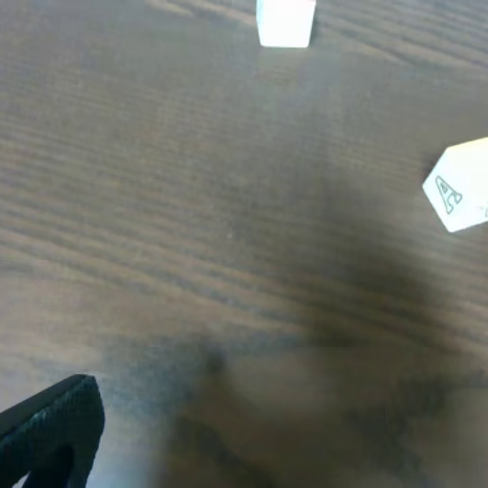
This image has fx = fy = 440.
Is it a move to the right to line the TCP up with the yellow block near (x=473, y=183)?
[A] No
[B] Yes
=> [B] Yes
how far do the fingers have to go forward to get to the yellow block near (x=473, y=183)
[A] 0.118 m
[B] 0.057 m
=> [A] 0.118 m
